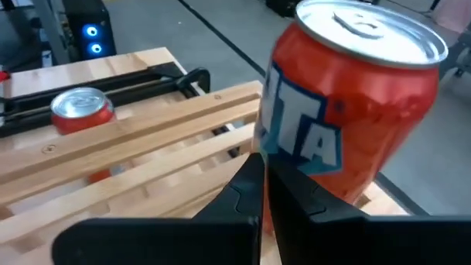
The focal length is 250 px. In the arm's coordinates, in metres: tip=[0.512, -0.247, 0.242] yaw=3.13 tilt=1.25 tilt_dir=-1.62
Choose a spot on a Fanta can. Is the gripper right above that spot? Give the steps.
Fanta can: pixel (349, 102)
Where the gripper would land: (252, 240)
Gap right in the picture ≈ 0.022 m
Gap up in the picture ≈ 0.001 m
Picture right, in the arm's axes = (cos(yaw), sin(yaw)) = (cos(3.13), sin(3.13)) = (-1.000, 0.012)
Picture up, in the arm's axes = (-sin(yaw), cos(yaw)) = (-0.012, -1.000)
Move = gap right * picture right + gap up * picture up = 0.022 * (-1.000, 0.012) + 0.001 * (-0.012, -1.000) = (-0.022, -0.001) m
New position = tip + move = (0.512, -0.247) + (-0.022, -0.001) = (0.490, -0.248) m
Distance to move = sqrt((-0.022)^2 + (-0.001)^2) = 0.022 m
Lined up (within 0.02 m)? 0.022 >= 0.02, so no
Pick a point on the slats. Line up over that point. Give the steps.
Slats: pixel (139, 153)
Where the gripper would land: (252, 240)
Gap right in the picture ≈ -0.087 m
Gap up in the picture ≈ 0.061 m
Picture right, in the arm's axes = (cos(yaw), sin(yaw)) = (cos(3.13), sin(3.13)) = (-1.000, 0.012)
Picture up, in the arm's axes = (-sin(yaw), cos(yaw)) = (-0.012, -1.000)
Move = gap right * picture right + gap up * picture up = -0.087 * (-1.000, 0.012) + 0.061 * (-0.012, -1.000) = (0.086, -0.062) m
New position = tip + move = (0.512, -0.247) + (0.086, -0.062) = (0.598, -0.309) m
Distance to move = sqrt(0.086^2 + (-0.062)^2) = 0.106 m
Lined up already (within 0.02 m)? 0.106 >= 0.02, so no
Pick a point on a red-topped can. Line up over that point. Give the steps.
Red-topped can: pixel (81, 109)
Where the gripper would land: (252, 240)
Gap right in the picture ≈ -0.189 m
Gap up in the picture ≈ 0.157 m
Picture right, in the arm's axes = (cos(yaw), sin(yaw)) = (cos(3.13), sin(3.13)) = (-1.000, 0.012)
Picture up, in the arm's axes = (-sin(yaw), cos(yaw)) = (-0.012, -1.000)
Move = gap right * picture right + gap up * picture up = -0.189 * (-1.000, 0.012) + 0.157 * (-0.012, -1.000) = (0.187, -0.159) m
New position = tip + move = (0.512, -0.247) + (0.187, -0.159) = (0.699, -0.406) m
Distance to move = sqrt(0.187^2 + (-0.159)^2) = 0.245 m
Lined up already (within 0.02 m)? 0.245 >= 0.02, so no
